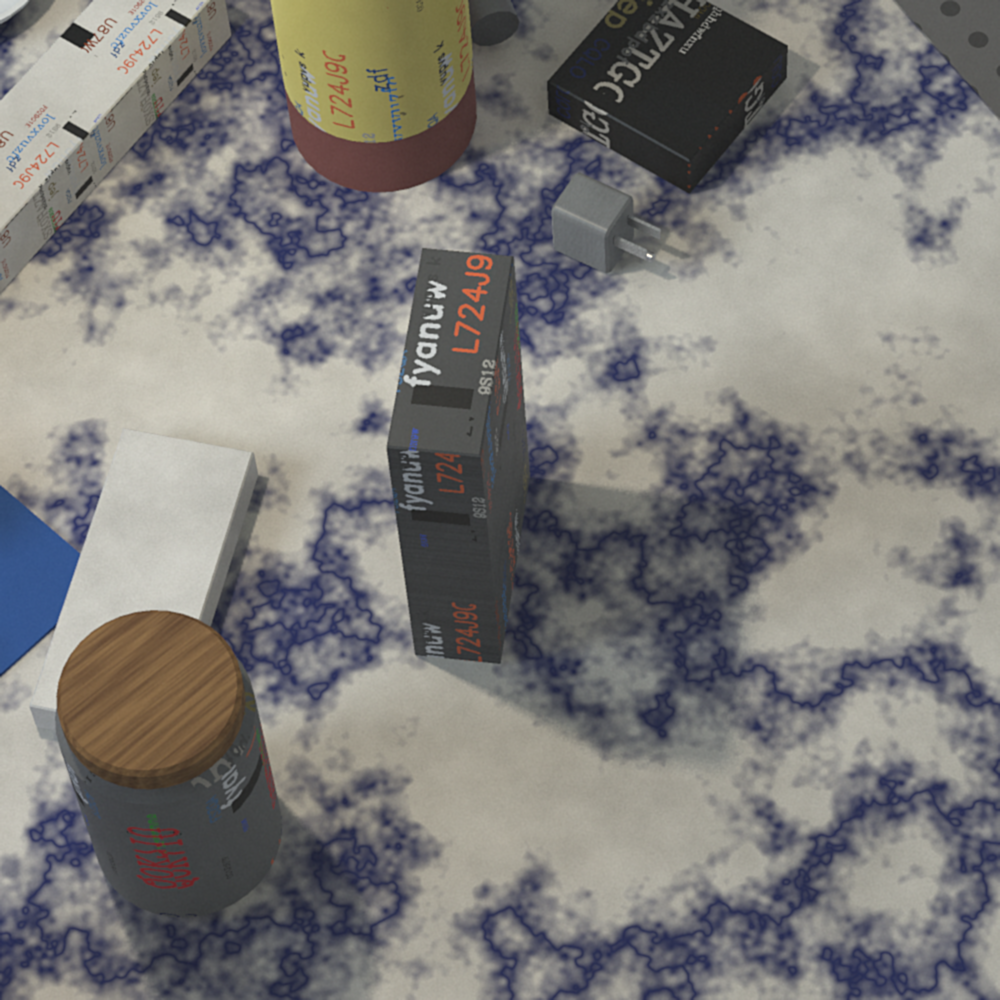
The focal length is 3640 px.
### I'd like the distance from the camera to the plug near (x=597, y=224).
1.64 metres, roughly.

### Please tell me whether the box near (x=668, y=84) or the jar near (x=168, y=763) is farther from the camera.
The box lies farther out.

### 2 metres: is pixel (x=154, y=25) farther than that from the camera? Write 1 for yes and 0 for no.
0

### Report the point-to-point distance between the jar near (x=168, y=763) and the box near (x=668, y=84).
About 0.46 metres apart.

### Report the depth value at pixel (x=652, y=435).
1.62 metres, roughly.

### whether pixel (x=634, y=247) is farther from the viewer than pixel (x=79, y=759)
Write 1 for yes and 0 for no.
1

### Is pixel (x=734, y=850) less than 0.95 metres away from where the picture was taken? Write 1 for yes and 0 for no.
0

